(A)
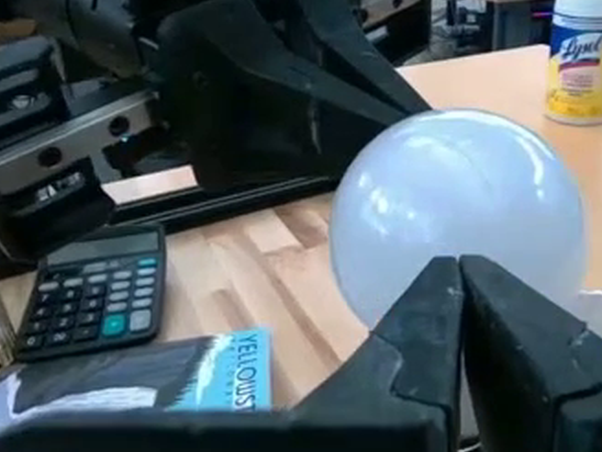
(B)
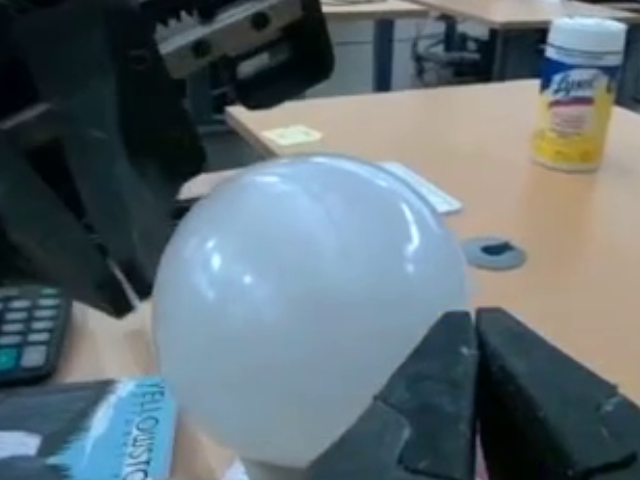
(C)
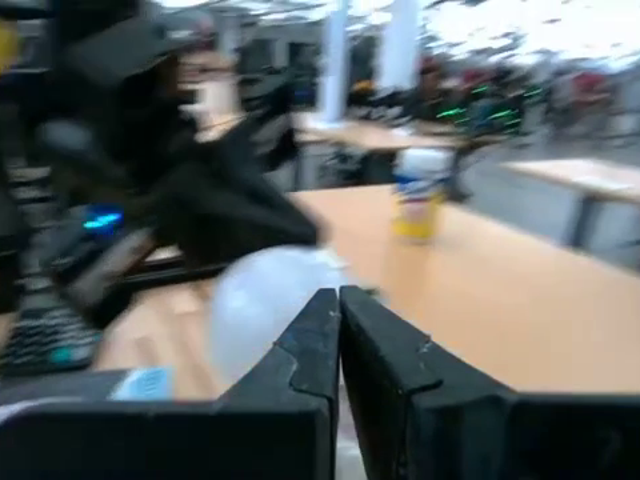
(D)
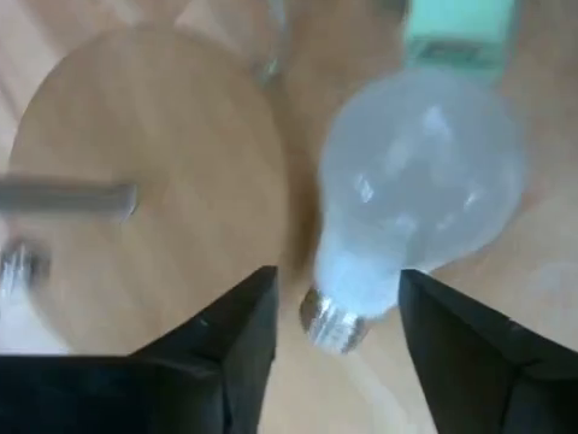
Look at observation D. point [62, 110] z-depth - 16.7 centimetres.
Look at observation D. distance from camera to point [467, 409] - 6.9 centimetres.
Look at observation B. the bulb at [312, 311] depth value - 11.1 centimetres.
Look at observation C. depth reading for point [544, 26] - 466.9 centimetres.
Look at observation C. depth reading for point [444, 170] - 97.2 centimetres.
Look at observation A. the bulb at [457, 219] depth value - 12.4 centimetres.
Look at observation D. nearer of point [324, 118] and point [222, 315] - Point [222, 315].
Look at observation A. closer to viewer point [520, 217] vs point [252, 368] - Point [520, 217].
